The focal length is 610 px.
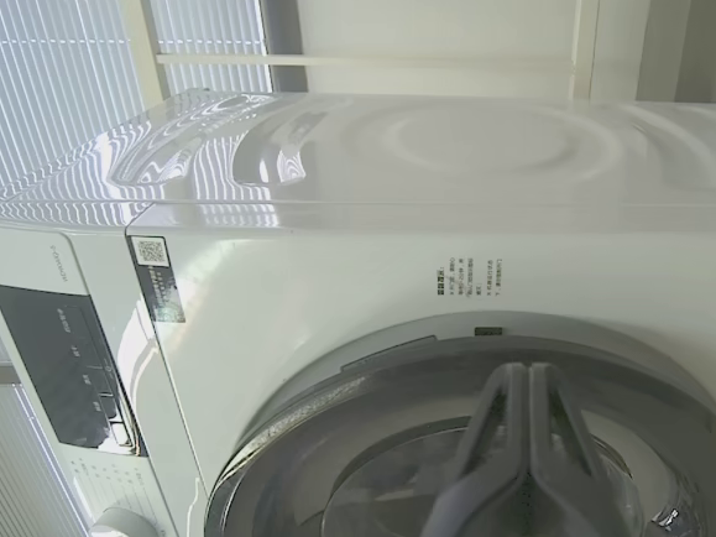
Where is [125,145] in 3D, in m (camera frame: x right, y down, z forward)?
(-0.188, -0.102, 0.567)

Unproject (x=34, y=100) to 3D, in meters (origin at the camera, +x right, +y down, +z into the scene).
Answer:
(-0.540, -0.285, 1.191)

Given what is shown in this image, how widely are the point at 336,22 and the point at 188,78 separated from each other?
0.265 metres

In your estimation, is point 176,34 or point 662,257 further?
point 176,34

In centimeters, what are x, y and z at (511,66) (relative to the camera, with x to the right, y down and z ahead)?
(26.9, -36.0, 106.1)

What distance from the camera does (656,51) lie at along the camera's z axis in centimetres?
100.7

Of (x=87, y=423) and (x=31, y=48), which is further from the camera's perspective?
(x=31, y=48)

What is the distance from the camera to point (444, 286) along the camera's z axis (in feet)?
1.372

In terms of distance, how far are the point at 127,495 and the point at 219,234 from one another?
0.277m

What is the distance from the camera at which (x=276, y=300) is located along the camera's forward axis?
44.3 centimetres

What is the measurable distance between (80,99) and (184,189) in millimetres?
816

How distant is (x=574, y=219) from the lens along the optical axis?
15.51 inches

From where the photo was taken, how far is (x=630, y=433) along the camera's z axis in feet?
1.323

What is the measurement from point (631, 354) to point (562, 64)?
2.683 feet

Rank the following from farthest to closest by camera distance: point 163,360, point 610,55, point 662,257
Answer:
point 610,55
point 163,360
point 662,257

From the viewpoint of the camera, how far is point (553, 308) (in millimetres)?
412

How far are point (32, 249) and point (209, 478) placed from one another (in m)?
0.219

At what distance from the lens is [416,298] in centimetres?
42.6

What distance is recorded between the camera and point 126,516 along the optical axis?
1.891ft

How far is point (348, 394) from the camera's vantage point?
1.363 ft

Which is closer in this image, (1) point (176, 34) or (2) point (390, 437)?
(2) point (390, 437)

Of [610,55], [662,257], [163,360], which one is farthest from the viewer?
[610,55]

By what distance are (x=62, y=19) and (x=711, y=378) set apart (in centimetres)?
112.8
